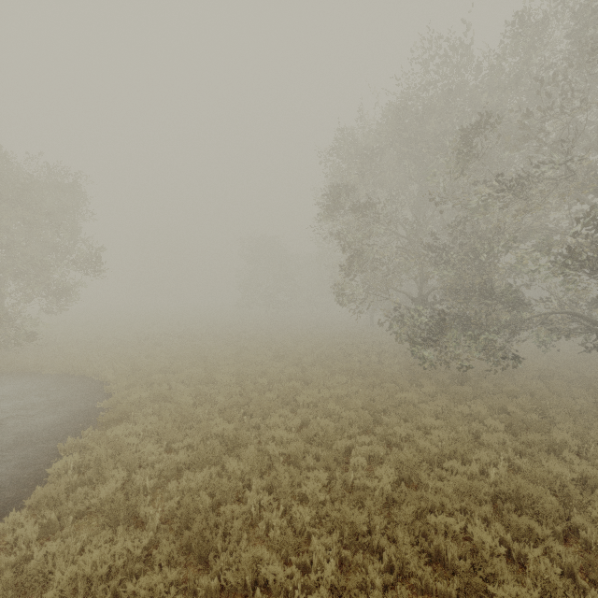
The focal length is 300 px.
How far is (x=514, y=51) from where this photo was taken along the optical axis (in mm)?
12422

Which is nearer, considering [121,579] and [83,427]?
[121,579]

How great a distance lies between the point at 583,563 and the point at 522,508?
4.54 feet

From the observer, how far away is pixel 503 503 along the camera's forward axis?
6.62m

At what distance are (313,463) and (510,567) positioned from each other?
4014 mm

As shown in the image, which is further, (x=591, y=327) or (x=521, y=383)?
(x=521, y=383)

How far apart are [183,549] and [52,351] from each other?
17956 millimetres

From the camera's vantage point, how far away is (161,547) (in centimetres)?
471

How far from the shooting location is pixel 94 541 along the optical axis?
478 centimetres

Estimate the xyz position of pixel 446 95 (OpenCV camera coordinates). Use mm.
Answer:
(7341, -10137, 14914)

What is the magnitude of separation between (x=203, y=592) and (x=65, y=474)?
15.1 feet

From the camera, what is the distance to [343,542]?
5285 mm

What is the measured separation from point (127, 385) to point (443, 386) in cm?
1397

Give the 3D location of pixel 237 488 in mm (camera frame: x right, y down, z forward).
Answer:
(-1281, 3960, 6258)

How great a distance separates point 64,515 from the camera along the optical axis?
558 centimetres

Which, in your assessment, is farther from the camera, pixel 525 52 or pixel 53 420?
pixel 525 52

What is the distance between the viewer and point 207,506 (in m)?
5.75

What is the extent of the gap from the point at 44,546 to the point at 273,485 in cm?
396

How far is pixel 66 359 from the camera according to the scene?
1504 cm

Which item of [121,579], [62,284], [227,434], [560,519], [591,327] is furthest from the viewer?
[62,284]

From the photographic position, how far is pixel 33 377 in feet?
47.0

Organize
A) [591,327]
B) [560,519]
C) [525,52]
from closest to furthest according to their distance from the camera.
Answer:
[560,519] < [525,52] < [591,327]
